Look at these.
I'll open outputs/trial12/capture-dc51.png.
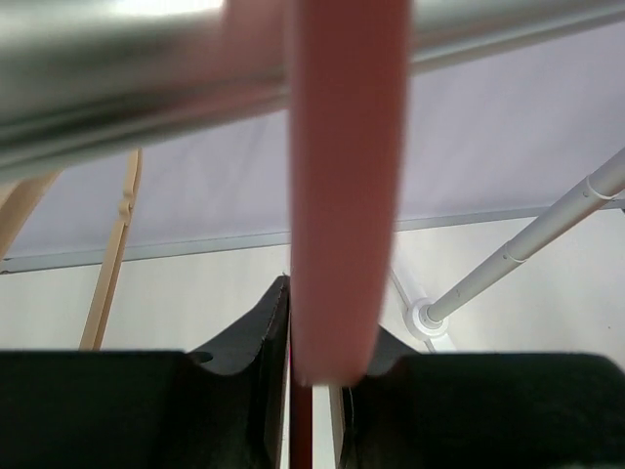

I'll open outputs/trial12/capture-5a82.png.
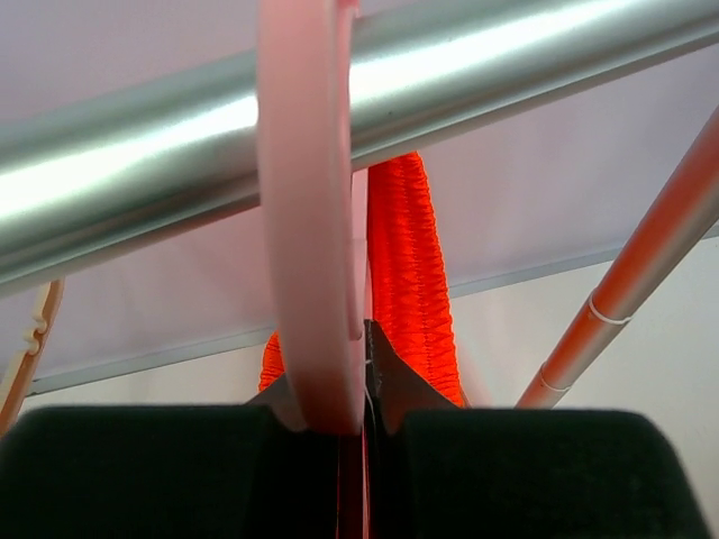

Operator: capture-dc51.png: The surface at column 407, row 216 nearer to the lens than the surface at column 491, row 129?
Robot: no
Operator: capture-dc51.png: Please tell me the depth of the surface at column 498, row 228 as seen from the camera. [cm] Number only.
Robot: 66.6
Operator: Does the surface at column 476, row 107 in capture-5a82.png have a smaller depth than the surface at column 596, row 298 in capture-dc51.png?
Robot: yes
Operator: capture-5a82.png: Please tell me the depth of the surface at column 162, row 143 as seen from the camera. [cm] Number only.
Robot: 6.6
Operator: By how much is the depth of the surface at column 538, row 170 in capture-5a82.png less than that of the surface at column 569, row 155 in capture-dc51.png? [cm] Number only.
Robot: 8.4
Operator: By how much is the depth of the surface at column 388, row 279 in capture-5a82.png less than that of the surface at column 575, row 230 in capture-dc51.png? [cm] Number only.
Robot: 47.0
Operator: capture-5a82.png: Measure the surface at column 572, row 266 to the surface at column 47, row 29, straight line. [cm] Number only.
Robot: 64.4
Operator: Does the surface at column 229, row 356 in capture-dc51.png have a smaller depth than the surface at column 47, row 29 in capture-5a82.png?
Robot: yes
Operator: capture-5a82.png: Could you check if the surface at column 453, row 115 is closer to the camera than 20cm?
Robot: yes
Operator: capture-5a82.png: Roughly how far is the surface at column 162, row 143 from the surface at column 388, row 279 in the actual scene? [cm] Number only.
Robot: 15.7
